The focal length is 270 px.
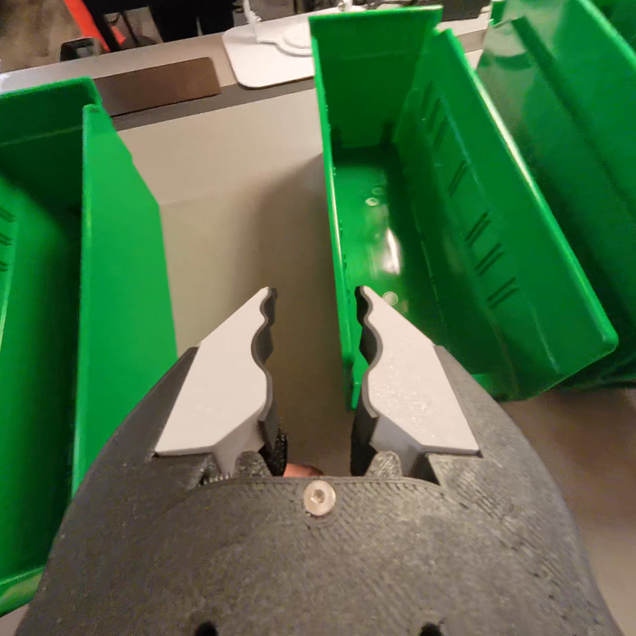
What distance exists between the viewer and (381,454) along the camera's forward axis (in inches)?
2.38

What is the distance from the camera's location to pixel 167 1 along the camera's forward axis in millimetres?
1125

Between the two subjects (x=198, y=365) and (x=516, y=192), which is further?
(x=516, y=192)

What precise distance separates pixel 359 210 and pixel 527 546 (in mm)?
257

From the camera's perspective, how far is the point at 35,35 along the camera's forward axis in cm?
222.1

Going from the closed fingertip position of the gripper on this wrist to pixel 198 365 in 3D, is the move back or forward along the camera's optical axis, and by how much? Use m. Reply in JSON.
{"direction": "back", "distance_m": 0.067}

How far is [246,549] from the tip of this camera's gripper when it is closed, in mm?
122

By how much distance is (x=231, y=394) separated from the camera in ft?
0.249

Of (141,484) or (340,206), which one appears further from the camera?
(340,206)

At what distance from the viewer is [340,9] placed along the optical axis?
1.286 ft

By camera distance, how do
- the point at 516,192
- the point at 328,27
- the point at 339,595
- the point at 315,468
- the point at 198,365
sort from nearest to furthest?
the point at 339,595
the point at 198,365
the point at 516,192
the point at 315,468
the point at 328,27

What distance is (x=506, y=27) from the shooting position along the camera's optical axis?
200 millimetres

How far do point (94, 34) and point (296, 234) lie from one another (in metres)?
3.038

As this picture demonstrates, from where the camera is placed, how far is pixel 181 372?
83 mm

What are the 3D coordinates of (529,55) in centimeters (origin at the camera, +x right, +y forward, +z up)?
(14.3, 18.0, 17.7)

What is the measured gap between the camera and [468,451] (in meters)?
0.062

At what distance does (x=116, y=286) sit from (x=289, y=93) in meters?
0.346

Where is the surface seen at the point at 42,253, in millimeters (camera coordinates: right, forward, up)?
(-222, 215, 52)

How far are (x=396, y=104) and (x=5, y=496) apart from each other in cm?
40.4

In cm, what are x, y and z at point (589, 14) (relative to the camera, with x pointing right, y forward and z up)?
(14.3, 14.1, 16.0)

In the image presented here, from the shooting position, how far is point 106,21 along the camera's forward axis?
4.022 feet

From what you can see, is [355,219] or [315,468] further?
[355,219]

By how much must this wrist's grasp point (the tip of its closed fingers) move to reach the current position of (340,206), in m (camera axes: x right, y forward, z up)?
(0.021, 0.108, 0.092)

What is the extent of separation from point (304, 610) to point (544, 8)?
12.14 inches

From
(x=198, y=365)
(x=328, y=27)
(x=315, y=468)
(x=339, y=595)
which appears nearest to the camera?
(x=339, y=595)

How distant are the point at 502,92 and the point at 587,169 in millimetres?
114

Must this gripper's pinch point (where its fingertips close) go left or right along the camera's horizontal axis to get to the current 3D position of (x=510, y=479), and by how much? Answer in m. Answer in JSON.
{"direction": "right", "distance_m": 0.041}
